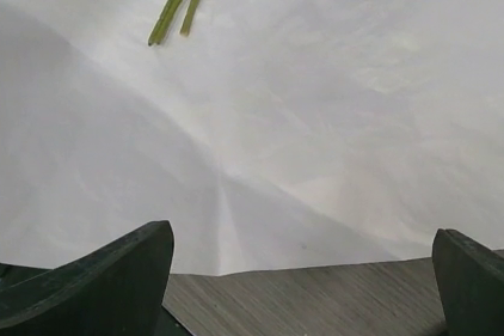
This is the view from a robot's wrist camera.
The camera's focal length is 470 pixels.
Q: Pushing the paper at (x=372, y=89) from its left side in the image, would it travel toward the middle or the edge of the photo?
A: the edge
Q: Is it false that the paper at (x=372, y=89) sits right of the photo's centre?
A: no
